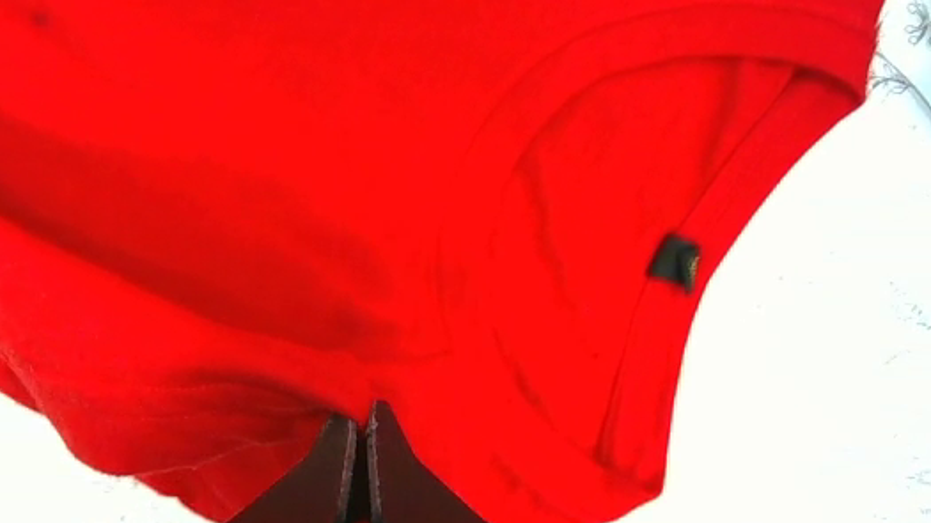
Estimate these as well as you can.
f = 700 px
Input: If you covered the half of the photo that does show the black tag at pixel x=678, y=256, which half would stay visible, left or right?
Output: Left
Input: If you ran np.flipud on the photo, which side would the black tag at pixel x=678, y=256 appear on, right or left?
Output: Right
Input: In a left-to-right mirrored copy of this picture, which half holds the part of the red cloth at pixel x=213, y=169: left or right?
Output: Right
